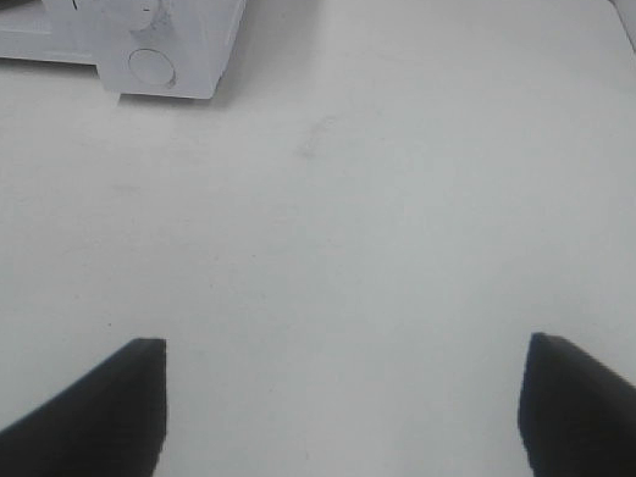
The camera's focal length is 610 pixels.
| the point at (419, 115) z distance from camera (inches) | 21 |
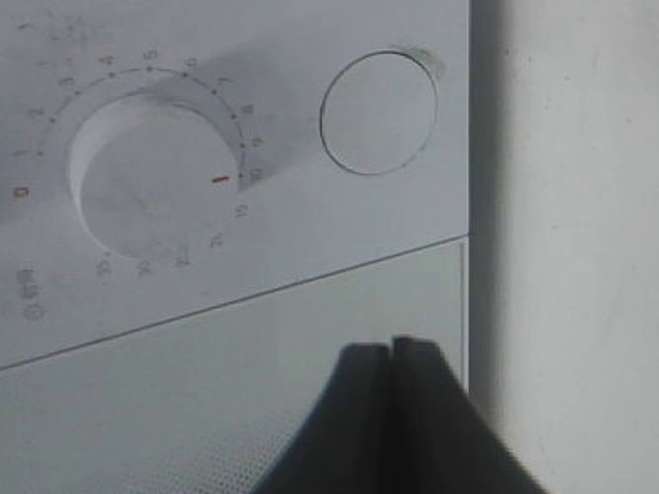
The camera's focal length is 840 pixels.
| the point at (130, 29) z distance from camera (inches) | 8 |
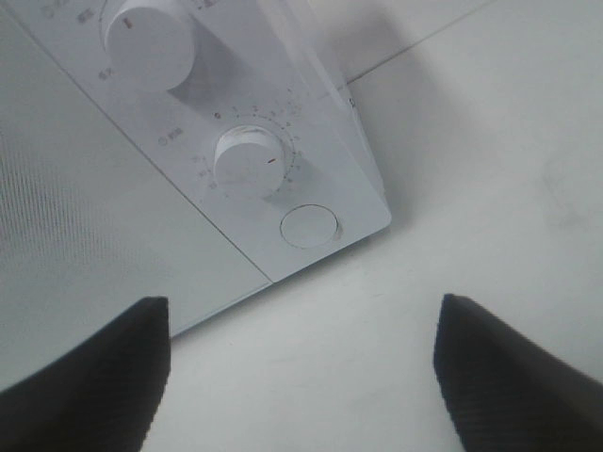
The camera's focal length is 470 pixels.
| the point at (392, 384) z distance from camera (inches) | 10 |
